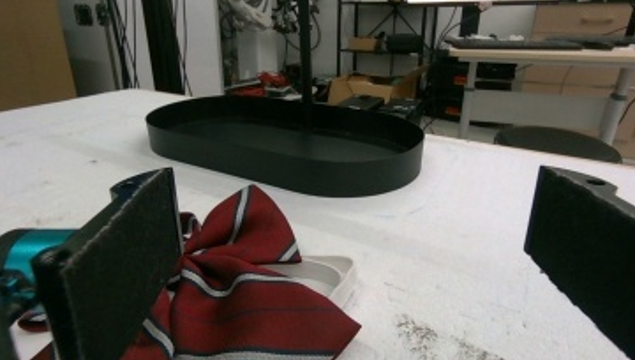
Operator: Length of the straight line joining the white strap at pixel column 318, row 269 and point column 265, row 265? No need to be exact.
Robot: 0.03 metres.
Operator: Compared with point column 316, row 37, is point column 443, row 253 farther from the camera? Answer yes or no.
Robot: No.
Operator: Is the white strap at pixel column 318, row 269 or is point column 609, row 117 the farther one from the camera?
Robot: Point column 609, row 117.
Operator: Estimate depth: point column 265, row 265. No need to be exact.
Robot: 0.20 metres.
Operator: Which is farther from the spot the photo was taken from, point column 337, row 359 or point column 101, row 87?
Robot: Point column 101, row 87.
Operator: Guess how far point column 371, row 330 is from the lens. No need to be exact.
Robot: 0.17 metres.
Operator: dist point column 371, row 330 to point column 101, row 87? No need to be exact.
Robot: 2.36 metres.
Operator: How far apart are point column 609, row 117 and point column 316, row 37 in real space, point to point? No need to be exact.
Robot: 2.41 metres.
